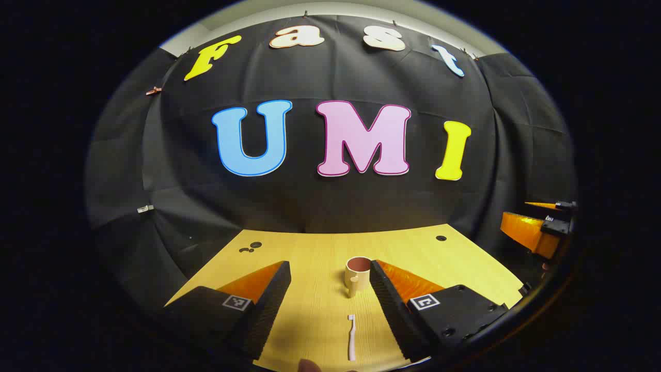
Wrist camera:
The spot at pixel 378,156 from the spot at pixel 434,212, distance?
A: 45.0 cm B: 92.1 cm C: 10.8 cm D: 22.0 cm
A
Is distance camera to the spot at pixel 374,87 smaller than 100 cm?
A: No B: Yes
B
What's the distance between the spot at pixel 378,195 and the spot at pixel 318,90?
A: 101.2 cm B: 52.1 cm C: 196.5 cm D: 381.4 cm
B
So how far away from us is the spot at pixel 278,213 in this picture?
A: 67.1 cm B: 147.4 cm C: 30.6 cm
A
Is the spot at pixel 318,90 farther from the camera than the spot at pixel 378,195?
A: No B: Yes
A
